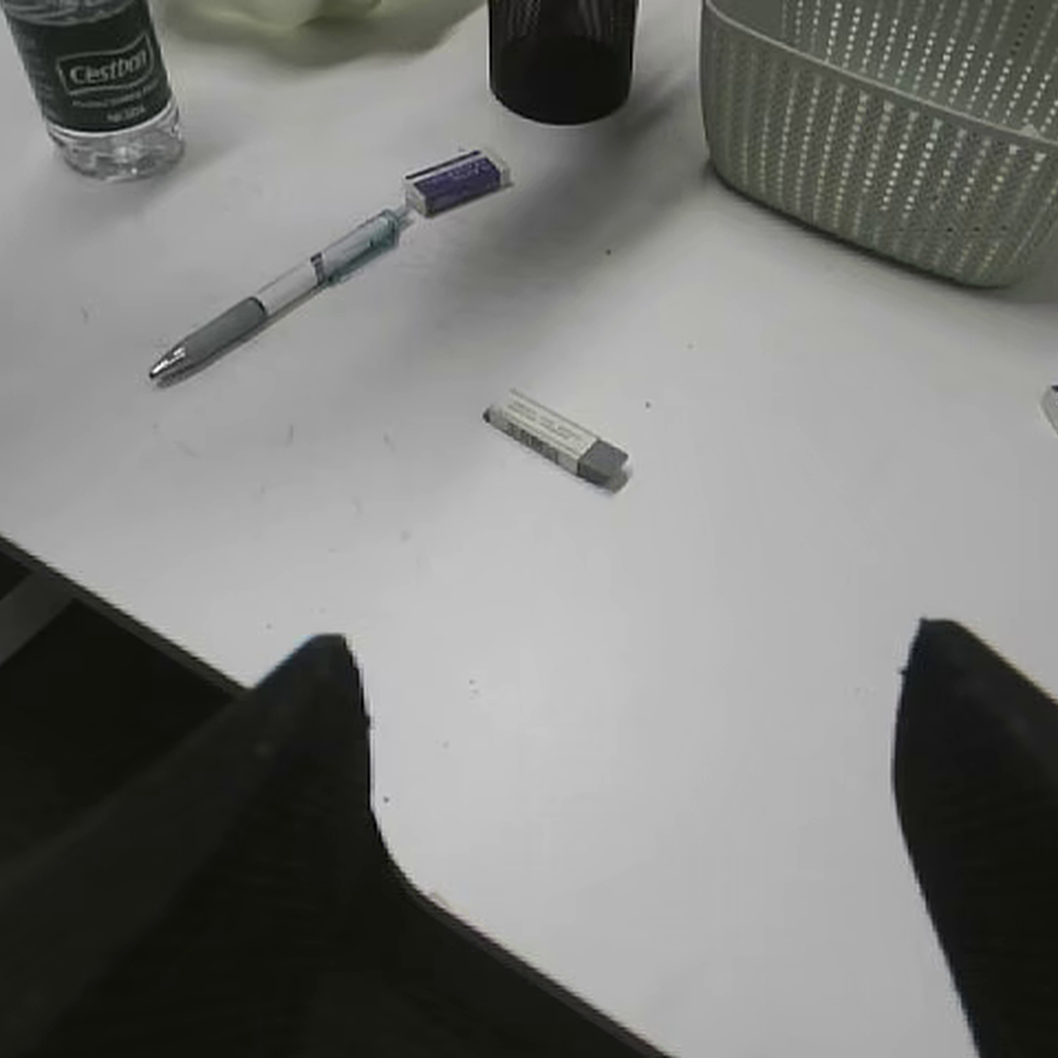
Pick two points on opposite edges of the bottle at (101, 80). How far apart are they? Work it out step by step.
Real size ≈ 5.6 cm
Opposite edges: (37, 98), (162, 63)
Size in pixels = √((162 − 37)² + (98 − 63)²) = 130 px
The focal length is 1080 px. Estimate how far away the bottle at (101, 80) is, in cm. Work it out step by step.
Distance from the camera = focal length × real size ÷ size in pixels = 1080 × 5.6 ÷ 130 = 46.5 cm
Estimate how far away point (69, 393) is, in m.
0.434
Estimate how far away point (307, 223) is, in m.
0.508
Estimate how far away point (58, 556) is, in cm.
38.9
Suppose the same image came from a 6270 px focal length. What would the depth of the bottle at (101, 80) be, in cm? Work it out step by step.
Distance from the camera = focal length × real size ÷ size in pixels = 6270 × 5.6 ÷ 130 = 270.1 cm
